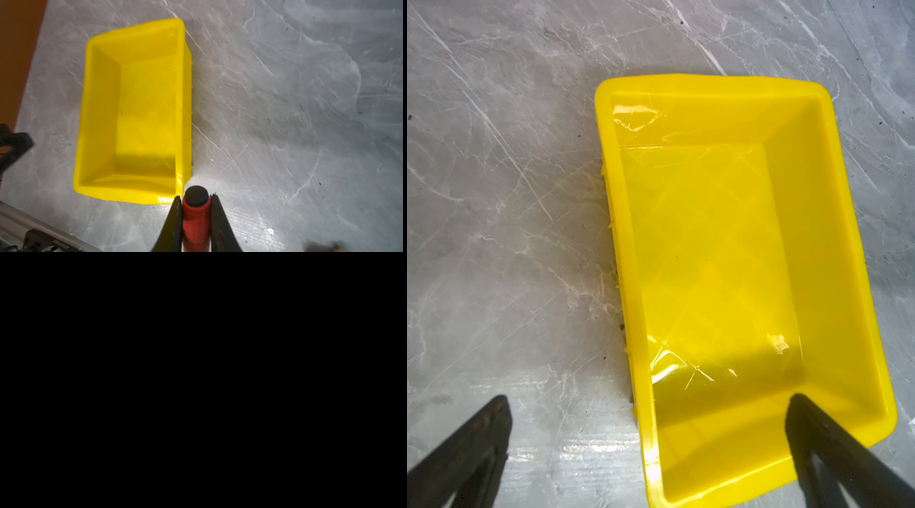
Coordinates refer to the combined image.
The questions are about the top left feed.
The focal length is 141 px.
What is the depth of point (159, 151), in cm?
26.8
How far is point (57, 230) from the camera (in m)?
0.306
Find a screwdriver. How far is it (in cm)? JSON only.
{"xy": [196, 220], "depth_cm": 7.0}
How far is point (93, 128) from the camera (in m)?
0.243
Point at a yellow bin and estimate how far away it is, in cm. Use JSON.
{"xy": [130, 30], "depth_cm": 22.6}
